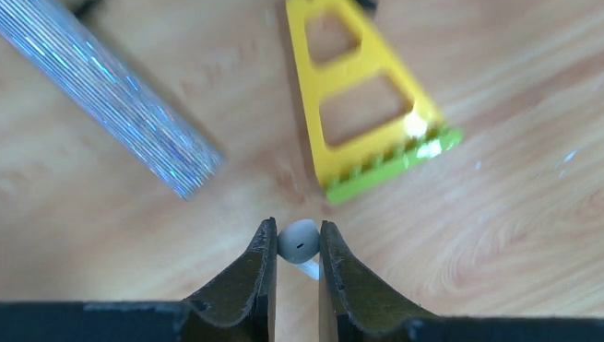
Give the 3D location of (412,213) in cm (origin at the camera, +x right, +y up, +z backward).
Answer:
(8.2, -3.1, -29.3)

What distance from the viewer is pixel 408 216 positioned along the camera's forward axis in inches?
11.52

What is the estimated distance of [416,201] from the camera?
292mm

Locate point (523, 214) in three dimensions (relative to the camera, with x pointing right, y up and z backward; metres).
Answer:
(0.167, -0.033, -0.297)

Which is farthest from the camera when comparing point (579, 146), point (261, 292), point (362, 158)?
point (579, 146)

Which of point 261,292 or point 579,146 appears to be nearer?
point 261,292

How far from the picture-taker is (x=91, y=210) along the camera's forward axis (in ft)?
0.923

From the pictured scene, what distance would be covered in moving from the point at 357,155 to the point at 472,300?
0.147m

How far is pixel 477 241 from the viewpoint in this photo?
0.973 ft

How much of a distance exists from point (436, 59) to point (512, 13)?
0.064 metres

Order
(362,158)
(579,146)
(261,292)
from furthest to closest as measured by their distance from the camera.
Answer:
1. (579,146)
2. (362,158)
3. (261,292)

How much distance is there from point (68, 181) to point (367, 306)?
271 mm

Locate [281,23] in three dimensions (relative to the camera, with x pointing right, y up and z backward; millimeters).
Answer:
(-14, 102, -278)

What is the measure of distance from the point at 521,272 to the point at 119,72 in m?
0.317

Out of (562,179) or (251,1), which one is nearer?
(251,1)

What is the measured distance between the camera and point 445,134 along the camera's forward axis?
0.264 meters

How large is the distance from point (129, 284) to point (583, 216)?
34.4 centimetres

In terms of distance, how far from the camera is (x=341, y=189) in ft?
0.844

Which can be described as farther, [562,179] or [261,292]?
[562,179]

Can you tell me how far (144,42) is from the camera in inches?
10.82

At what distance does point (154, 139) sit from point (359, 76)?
0.138 meters

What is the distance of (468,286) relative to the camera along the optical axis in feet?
0.981

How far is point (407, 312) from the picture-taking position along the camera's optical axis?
0.239 feet
